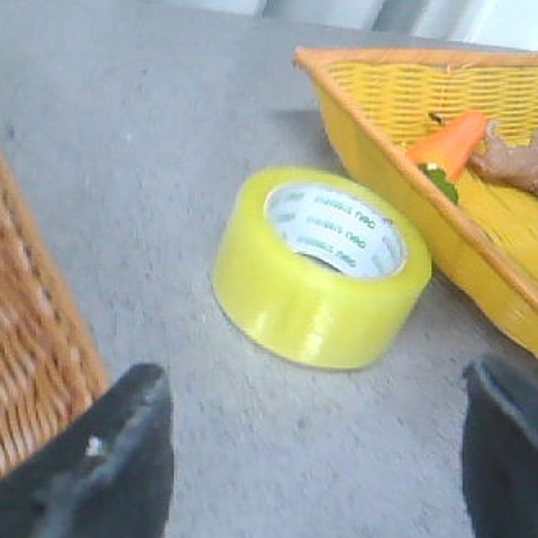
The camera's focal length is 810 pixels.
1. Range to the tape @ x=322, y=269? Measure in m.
approx. 0.386 m
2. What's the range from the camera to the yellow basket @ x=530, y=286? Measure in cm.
approx. 42.7 cm
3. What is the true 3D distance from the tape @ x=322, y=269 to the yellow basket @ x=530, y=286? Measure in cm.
approx. 11.8 cm
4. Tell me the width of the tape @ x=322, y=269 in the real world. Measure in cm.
approx. 10.1 cm
